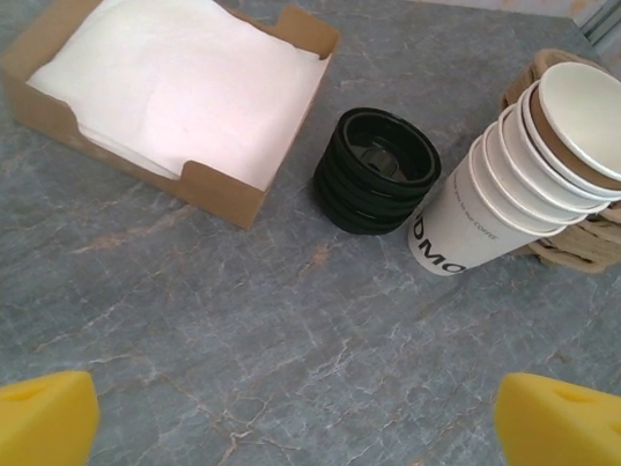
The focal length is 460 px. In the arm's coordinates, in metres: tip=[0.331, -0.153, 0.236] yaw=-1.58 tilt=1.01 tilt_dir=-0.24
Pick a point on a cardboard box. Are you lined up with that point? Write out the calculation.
Cardboard box: pixel (206, 189)
Going straight down, the gripper lands at: (177, 455)
Offset right in the image ≈ -0.003 m
Offset up in the image ≈ 0.176 m
Image right, in the arm's axes = (cos(yaw), sin(yaw)) = (cos(-1.58), sin(-1.58)) = (-0.009, -1.000)
Image up, in the arm's axes = (-sin(yaw), cos(yaw)) = (1.000, -0.009)
Move = offset right · image right + offset up · image up = -0.003 · (-0.009, -1.000) + 0.176 · (1.000, -0.009) = (0.176, 0.001) m
Goal = tip + move = (0.331, -0.153) + (0.176, 0.001) = (0.507, -0.152) m
Distance to move = √(0.176² + 0.001²) = 0.176 m
Lined up (within 0.02 m)? 0.176 ≥ 0.02, so no
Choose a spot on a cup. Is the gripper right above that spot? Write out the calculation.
Cup: pixel (460, 233)
Going straight down, the gripper lands at: (177, 455)
Offset right in the image ≈ 0.184 m
Offset up in the image ≈ 0.148 m
Image right, in the arm's axes = (cos(yaw), sin(yaw)) = (cos(-1.58), sin(-1.58)) = (-0.009, -1.000)
Image up, in the arm's axes = (-sin(yaw), cos(yaw)) = (1.000, -0.009)
Move = offset right · image right + offset up · image up = 0.184 · (-0.009, -1.000) + 0.148 · (1.000, -0.009) = (0.146, -0.185) m
Goal = tip + move = (0.331, -0.153) + (0.146, -0.185) = (0.477, -0.338) m
Distance to move = √(0.146² + (-0.185)²) = 0.236 m
Lined up (within 0.02 m)? 0.236 ≥ 0.02, so no
